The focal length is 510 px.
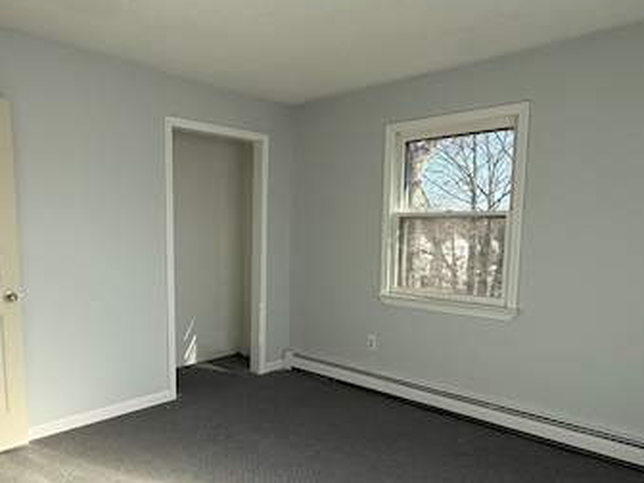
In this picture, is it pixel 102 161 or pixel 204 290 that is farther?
pixel 204 290

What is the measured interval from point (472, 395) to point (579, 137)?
5.77 feet

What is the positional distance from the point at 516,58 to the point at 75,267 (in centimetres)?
303

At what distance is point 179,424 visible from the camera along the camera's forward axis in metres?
3.21

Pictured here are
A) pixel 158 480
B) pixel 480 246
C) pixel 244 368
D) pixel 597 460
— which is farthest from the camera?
pixel 244 368

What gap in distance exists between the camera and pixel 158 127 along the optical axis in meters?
3.51

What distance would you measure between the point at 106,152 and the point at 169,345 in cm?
143

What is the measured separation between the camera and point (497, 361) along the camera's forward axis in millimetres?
3428

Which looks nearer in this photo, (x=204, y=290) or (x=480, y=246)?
(x=480, y=246)

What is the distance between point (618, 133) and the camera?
3004 millimetres

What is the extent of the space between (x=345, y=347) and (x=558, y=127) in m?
2.22

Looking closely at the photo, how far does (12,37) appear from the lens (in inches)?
110

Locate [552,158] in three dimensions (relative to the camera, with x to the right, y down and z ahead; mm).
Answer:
(1346, -473, 3228)

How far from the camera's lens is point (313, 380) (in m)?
4.28

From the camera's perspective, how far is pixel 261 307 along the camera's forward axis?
4423mm

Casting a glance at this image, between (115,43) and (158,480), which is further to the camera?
(115,43)

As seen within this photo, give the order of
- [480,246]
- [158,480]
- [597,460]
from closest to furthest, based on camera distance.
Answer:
[158,480]
[597,460]
[480,246]

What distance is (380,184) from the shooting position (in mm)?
3994

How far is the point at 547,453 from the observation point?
119 inches

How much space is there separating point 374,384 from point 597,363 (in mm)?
1558

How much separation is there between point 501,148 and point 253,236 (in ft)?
6.73

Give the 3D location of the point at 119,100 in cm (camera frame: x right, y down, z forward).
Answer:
(-133, -90, 328)

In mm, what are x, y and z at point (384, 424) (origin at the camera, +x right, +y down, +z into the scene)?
(401, 1241, 3366)
